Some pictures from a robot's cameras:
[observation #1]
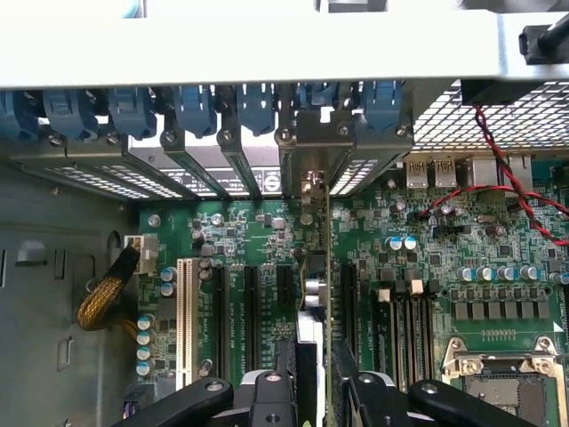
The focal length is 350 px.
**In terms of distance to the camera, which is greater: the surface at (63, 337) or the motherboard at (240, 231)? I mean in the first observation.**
the motherboard at (240, 231)

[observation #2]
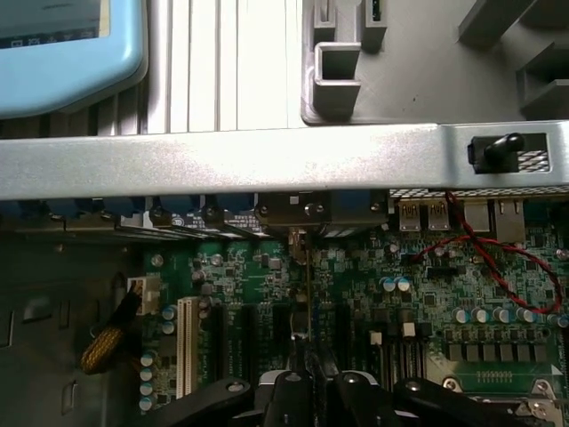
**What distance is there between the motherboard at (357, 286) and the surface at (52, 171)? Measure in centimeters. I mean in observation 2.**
18.8 centimetres

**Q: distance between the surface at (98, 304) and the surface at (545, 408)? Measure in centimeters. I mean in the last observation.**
27.7 centimetres

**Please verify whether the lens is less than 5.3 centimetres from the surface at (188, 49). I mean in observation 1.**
no

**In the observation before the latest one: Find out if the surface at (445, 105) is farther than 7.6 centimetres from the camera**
yes

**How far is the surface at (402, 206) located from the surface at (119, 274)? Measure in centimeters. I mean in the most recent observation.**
18.6 centimetres

